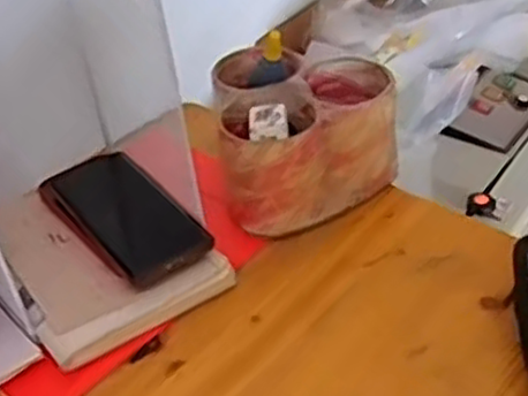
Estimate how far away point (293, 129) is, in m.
0.660
